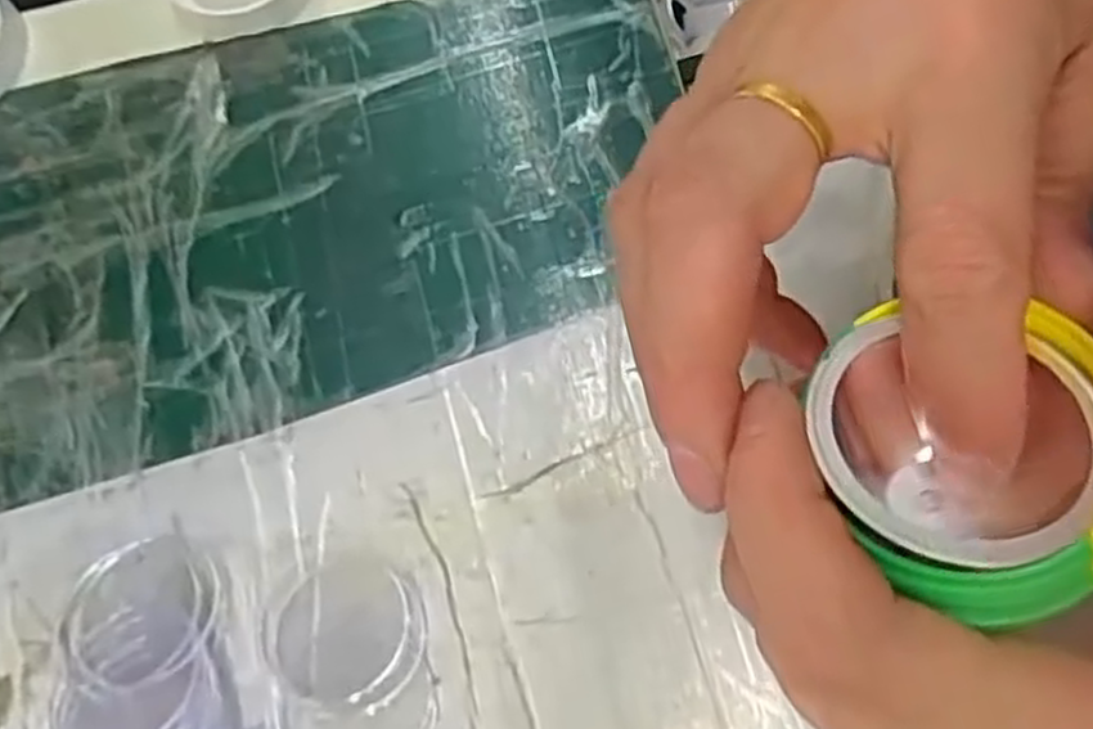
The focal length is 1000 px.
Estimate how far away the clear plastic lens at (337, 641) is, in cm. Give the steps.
Edge pixels: (347, 554), (347, 709)
Actual size ≈ 4.6 cm
Apparent size = 709 − 554 = 155 px
Depth = focal length × actual size / apparent size = 1000 × 4.6 / 155 = 29.7 cm
